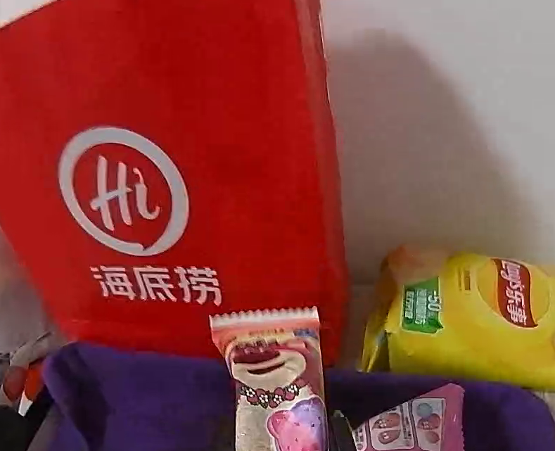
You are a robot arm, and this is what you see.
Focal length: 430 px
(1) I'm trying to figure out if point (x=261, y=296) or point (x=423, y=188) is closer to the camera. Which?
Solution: Point (x=261, y=296)
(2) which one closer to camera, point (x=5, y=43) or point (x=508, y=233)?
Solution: Point (x=5, y=43)
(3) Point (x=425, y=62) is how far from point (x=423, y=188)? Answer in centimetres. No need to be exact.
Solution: 10 cm
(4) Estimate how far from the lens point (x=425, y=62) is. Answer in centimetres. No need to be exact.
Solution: 29 cm
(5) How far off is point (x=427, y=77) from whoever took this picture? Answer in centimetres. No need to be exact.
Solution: 30 cm
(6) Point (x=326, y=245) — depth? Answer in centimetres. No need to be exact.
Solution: 22 cm
